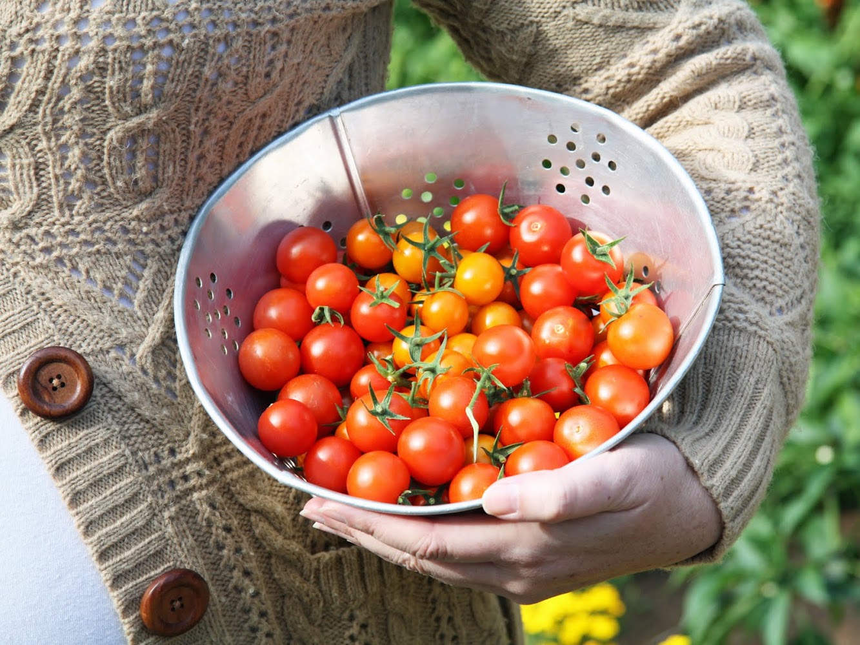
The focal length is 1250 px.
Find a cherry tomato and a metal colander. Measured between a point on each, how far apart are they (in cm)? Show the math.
Cherry tomato: pixel (374, 425), depth: about 54.7 cm
Metal colander: pixel (428, 182), depth: about 60.3 cm
Difference in the image plane: about 11.5 cm
Depth difference = 60.3 - 54.7 = 5.6 cm
Total distance = sqrt(difference in the image plane^2 + depth difference^2) = sqrt(11.5^2 + 5.6^2) = 12.8 cm
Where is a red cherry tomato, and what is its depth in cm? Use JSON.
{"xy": [584, 430], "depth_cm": 51.9}
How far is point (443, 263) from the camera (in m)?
0.596
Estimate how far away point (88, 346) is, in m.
0.507
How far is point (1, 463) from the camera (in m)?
0.507
